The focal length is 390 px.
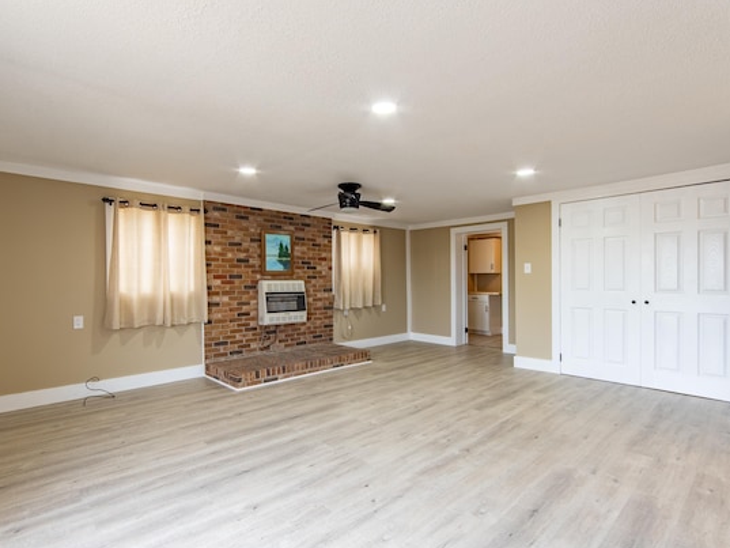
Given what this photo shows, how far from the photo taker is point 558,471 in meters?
2.54

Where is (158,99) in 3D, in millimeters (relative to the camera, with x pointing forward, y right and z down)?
(2304, -1260, -1057)

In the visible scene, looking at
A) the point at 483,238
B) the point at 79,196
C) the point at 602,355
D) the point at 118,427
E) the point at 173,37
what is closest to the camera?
the point at 173,37

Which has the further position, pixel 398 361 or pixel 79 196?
pixel 398 361

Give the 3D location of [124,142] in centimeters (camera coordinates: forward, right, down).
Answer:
(302, -193, -105)

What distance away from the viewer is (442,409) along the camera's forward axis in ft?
12.0

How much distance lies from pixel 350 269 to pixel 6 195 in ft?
14.7

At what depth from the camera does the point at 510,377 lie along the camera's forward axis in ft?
16.0

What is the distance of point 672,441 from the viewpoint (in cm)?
304

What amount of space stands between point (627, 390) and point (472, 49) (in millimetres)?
4135

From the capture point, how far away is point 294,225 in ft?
19.2

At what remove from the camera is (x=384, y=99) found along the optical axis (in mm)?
2369

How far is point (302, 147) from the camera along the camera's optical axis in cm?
322

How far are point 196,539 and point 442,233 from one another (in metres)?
6.33

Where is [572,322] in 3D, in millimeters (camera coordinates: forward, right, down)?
(4983, 2603, 618)

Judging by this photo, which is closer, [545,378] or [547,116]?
[547,116]

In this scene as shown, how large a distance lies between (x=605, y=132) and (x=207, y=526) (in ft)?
12.0

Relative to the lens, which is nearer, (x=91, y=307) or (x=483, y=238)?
(x=91, y=307)

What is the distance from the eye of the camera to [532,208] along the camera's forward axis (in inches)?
207

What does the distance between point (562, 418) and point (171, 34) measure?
392 centimetres

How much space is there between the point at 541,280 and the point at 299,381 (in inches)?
133

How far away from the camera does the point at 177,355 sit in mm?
4607

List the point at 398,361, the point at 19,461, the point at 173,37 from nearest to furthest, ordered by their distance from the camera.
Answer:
the point at 173,37 < the point at 19,461 < the point at 398,361
